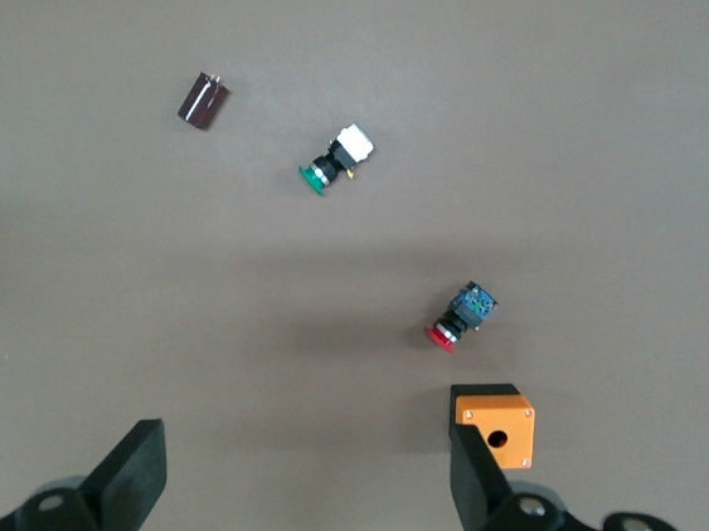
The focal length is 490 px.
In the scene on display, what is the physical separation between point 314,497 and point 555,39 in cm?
59.7

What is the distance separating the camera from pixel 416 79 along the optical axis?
51.3 centimetres

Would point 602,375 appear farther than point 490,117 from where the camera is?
Yes

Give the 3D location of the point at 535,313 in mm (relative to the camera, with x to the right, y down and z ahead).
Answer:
(209, 56, 568)

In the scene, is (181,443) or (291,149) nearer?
(291,149)

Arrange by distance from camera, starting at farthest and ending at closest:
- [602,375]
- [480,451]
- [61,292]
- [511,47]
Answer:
1. [602,375]
2. [61,292]
3. [511,47]
4. [480,451]

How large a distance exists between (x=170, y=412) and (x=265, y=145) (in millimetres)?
335

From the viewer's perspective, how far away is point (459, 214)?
54.3 centimetres

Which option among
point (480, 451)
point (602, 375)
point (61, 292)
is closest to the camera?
point (480, 451)

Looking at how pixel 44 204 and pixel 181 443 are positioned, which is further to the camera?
pixel 181 443

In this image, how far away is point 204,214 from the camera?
21.07 inches

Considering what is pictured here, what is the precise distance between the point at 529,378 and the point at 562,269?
134 mm

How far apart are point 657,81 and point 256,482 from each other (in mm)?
650

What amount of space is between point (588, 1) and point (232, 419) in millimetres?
609

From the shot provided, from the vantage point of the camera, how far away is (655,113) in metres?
0.527

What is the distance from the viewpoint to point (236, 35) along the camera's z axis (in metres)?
0.499

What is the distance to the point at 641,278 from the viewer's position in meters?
0.563

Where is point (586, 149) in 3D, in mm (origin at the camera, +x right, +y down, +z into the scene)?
(253, -127, 532)

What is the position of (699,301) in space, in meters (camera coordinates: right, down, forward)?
(0.401, 0.042, 0.570)

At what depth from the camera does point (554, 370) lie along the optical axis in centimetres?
58.3

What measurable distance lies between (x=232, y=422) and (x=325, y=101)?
1.273 ft

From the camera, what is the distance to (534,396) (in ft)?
1.931

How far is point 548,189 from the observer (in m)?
0.540
